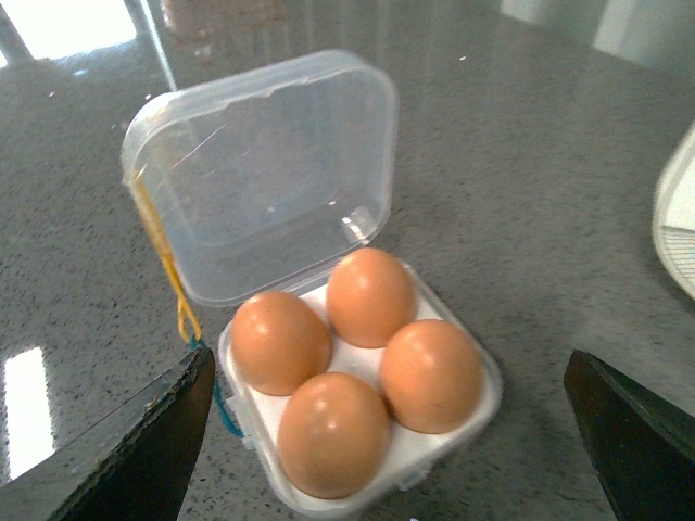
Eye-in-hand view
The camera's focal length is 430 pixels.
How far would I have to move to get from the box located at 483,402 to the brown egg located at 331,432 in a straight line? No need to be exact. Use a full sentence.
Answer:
The estimated distance from the brown egg located at 331,432 to the box located at 483,402 is 7 centimeters.
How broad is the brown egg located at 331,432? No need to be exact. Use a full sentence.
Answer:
The true width of the brown egg located at 331,432 is 4 centimeters.
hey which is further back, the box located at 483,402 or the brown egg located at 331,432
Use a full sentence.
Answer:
Comparing how far the box located at 483,402 and the brown egg located at 331,432 are from the camera, the farther is the box.
